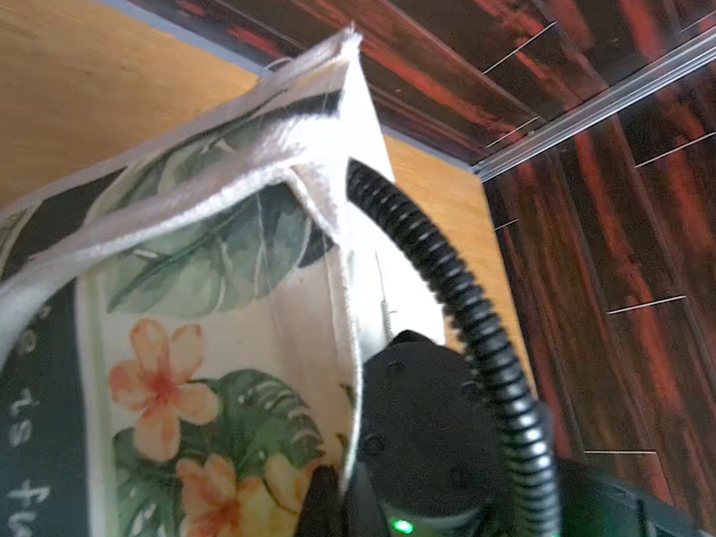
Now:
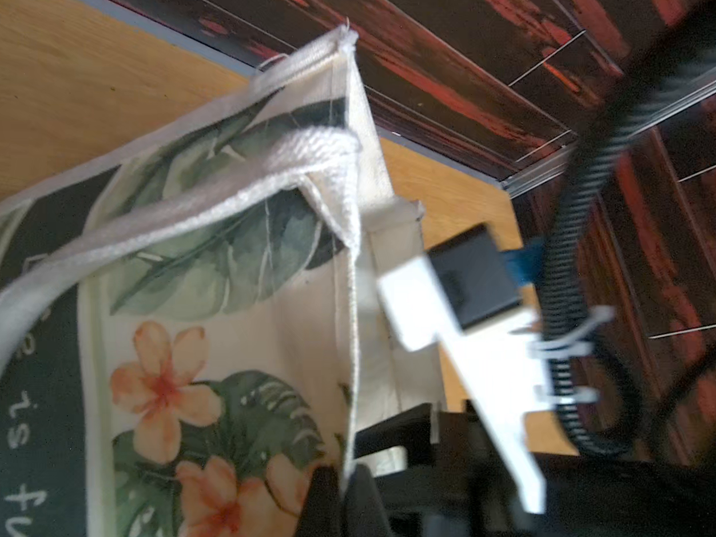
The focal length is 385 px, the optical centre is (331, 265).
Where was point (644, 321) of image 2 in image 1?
[603, 296]
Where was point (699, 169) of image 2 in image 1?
[654, 156]
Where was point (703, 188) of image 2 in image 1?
[657, 173]
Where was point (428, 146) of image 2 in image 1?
[404, 131]
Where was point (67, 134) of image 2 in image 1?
[44, 123]
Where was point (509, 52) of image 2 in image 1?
[485, 41]
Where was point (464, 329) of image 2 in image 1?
moved
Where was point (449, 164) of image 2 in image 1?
[424, 150]
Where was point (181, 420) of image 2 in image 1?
moved
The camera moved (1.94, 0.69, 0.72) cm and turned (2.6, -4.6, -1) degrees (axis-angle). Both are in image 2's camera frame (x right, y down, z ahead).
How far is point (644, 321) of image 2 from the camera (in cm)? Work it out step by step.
Same point in image 1: (603, 296)
Lens distortion: small
Corrected for the turn = (603, 296) rotated by (-2.6, 4.6, 1) degrees = (653, 322)
Parallax in x = 653 - 644 = 9 px, too small to triangulate
Depth ~ 65.5 cm
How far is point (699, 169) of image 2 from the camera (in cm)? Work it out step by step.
Same point in image 1: (654, 156)
Lens distortion: small
Corrected for the turn = (654, 156) rotated by (-2.6, 4.6, 1) degrees = (708, 173)
Parallax in x = 708 - 699 = 9 px, too small to triangulate
Depth ~ 61.4 cm
